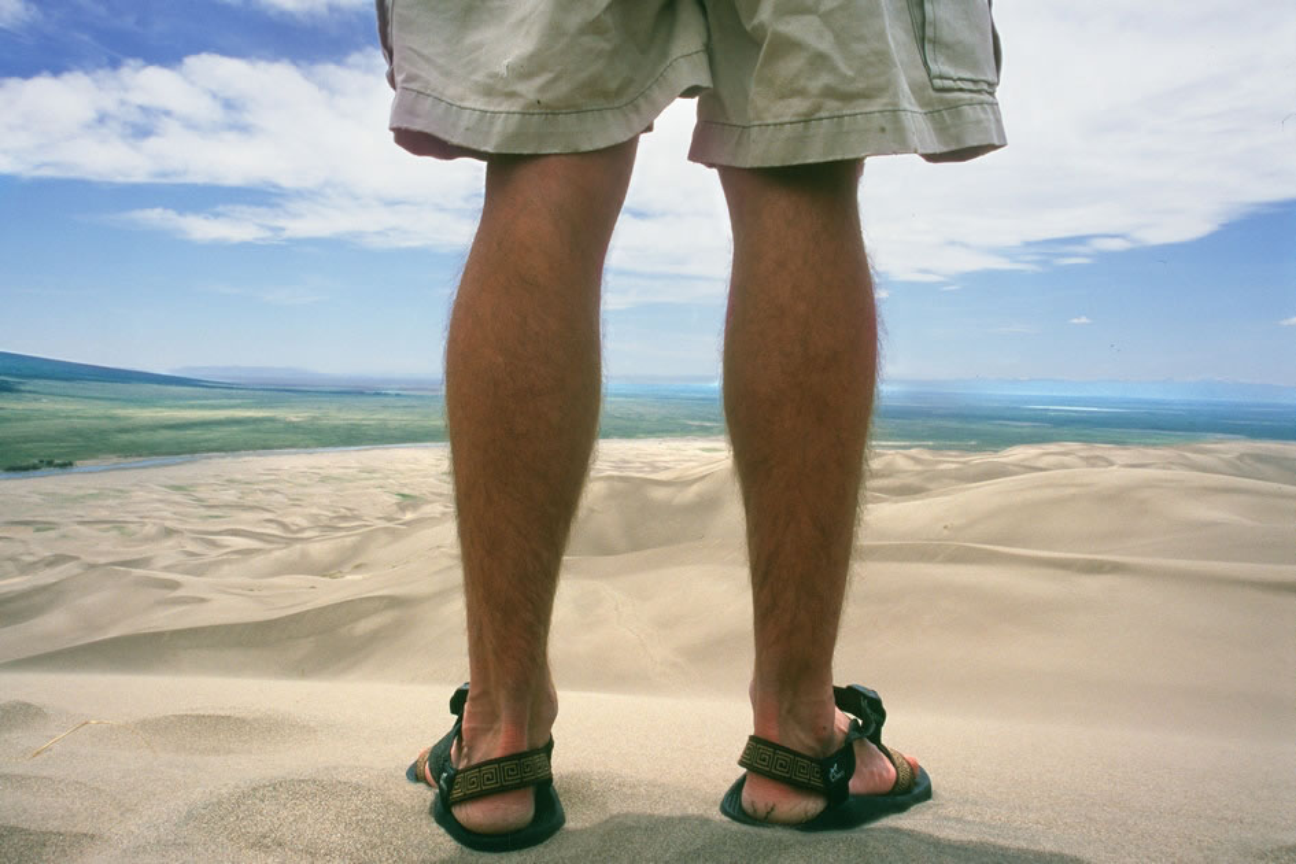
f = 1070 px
width (the black sandal at x=833, y=772) - 0.091 m
camera depth of the black sandal at x=833, y=772 - 0.708 m
